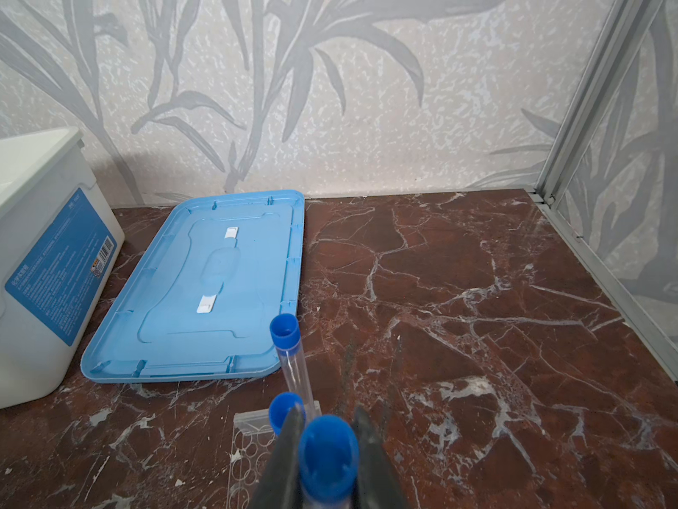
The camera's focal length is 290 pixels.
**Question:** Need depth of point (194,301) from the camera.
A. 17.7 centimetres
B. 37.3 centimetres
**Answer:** B.

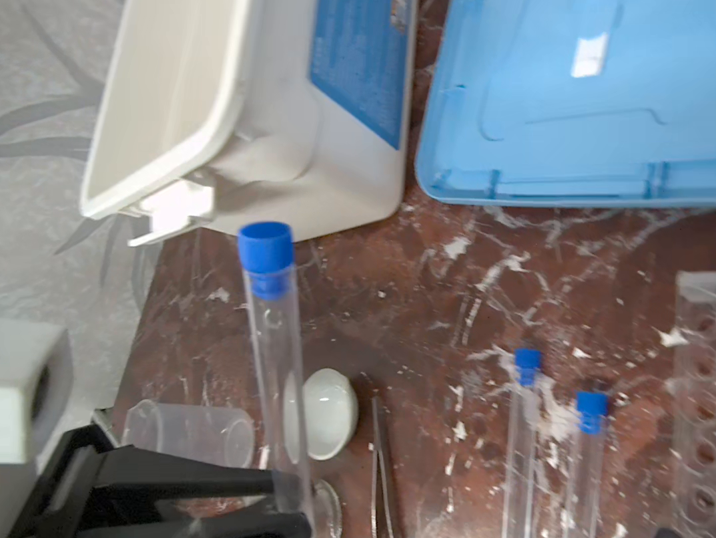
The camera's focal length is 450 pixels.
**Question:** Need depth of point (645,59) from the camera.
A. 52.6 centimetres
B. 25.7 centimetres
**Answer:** B.

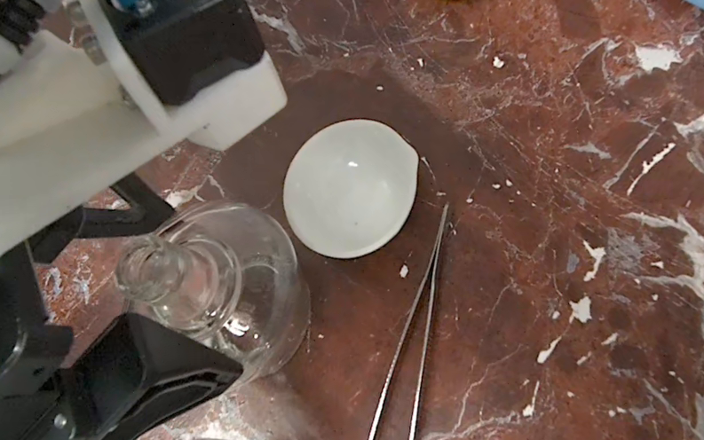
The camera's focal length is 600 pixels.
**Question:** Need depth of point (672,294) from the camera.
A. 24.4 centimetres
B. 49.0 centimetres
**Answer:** A.

